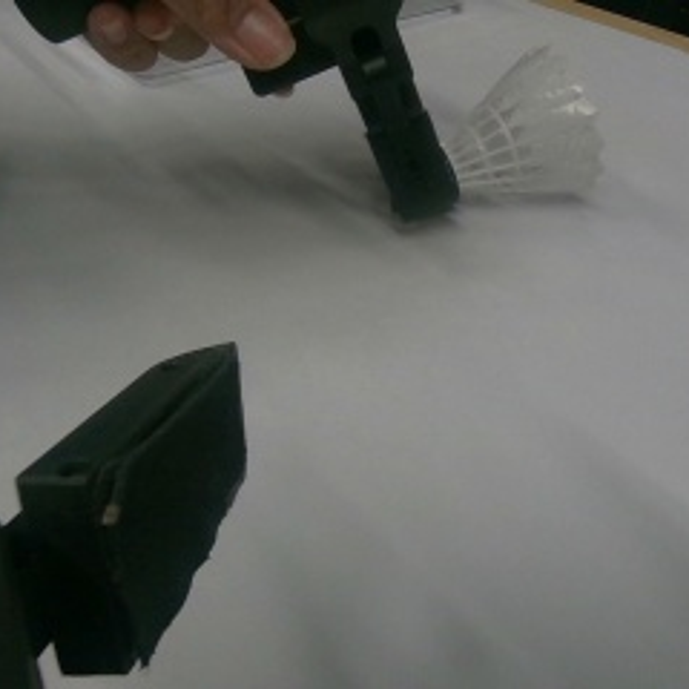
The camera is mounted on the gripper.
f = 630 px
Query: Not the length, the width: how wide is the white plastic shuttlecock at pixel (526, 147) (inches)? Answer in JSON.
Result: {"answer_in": 2.1}
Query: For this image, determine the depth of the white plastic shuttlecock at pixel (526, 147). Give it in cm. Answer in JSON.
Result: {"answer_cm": 24.8}
